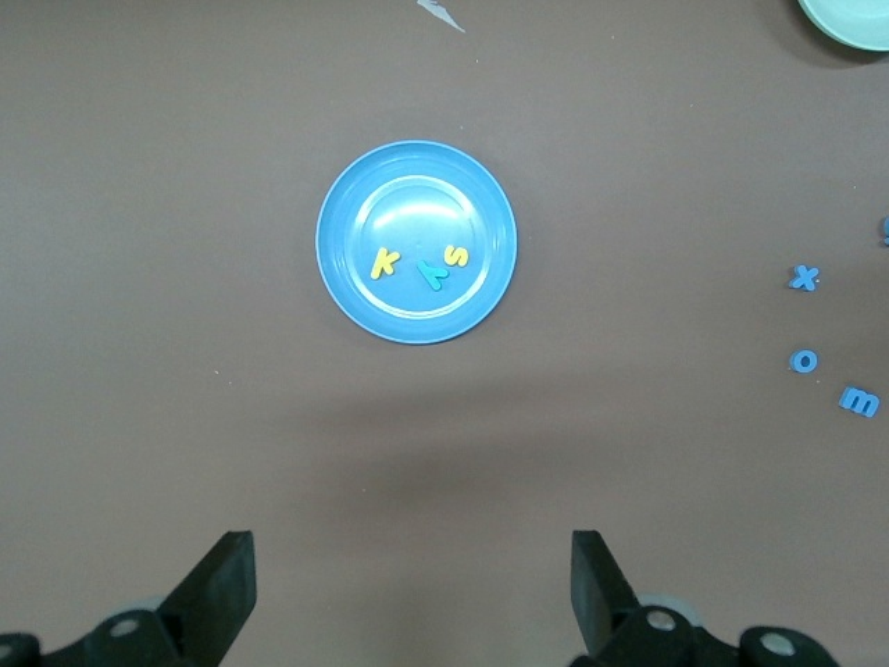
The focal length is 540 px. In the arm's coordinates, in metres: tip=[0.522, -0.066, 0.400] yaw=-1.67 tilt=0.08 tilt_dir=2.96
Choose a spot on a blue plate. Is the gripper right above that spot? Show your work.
Blue plate: at (414, 242)
Where the gripper would land: (441, 339)
Error right in the picture ≈ -0.025 m
Error up in the picture ≈ 0.098 m
Picture right, in the arm's axes = (cos(yaw), sin(yaw)) = (cos(-1.67), sin(-1.67)) = (-0.099, -0.995)
Picture up, in the arm's axes = (-sin(yaw), cos(yaw)) = (0.995, -0.099)
Move = error right · picture right + error up · picture up = -0.025 · (-0.099, -0.995) + 0.098 · (0.995, -0.099) = (0.100, 0.015) m
Target = tip + move = (0.522, -0.066) + (0.100, 0.015) = (0.622, -0.051) m
Distance to move = √(0.100² + 0.015²) = 0.101 m
Lined up (within 0.02 m)? 0.101 ≥ 0.02, so no
